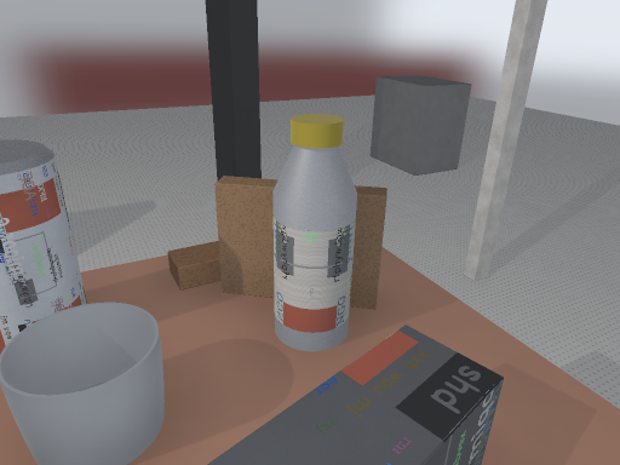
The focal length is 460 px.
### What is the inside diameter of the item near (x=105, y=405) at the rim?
around 6.6 cm

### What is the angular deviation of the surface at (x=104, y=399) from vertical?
around 1°

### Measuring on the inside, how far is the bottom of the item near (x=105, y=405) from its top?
around 5.1 cm

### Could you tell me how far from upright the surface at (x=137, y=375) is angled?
around 0°

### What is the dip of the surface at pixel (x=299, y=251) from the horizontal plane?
around 90°

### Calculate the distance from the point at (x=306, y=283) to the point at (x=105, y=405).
around 12.3 cm

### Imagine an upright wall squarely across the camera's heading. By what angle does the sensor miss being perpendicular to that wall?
around 65°

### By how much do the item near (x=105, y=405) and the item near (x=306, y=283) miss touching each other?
around 7.9 cm

